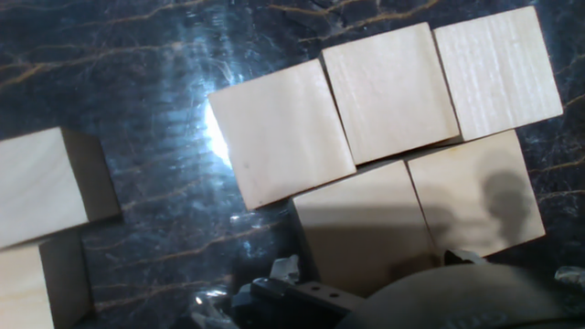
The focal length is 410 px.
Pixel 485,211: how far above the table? 0.056 metres.
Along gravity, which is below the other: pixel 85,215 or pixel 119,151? Pixel 119,151.
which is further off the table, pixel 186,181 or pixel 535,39 Pixel 535,39.
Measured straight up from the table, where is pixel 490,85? 0.057 metres.
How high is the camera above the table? 0.261 metres.
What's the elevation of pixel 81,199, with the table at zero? 0.050 metres.
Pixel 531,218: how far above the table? 0.057 metres.
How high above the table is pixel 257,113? 0.058 metres.
